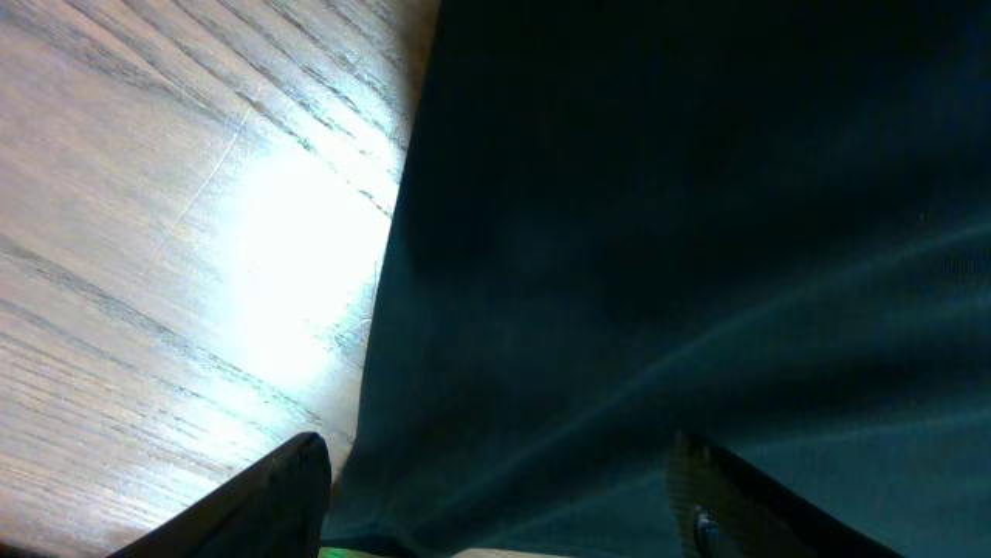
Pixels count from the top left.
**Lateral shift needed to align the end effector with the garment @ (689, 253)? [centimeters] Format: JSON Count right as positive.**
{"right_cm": 5.3}

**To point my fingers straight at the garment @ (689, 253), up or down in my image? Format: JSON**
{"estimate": "up"}

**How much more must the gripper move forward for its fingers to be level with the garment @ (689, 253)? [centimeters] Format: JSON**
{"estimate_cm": 5.6}

